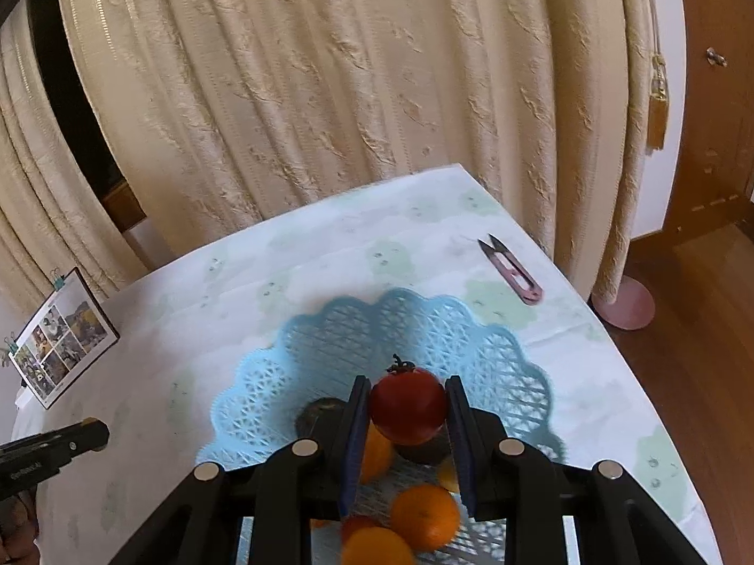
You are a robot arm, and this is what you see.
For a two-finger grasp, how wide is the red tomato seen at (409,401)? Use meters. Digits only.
0.028
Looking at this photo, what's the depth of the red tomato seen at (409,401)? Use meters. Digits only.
0.112
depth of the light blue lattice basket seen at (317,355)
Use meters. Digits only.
0.233
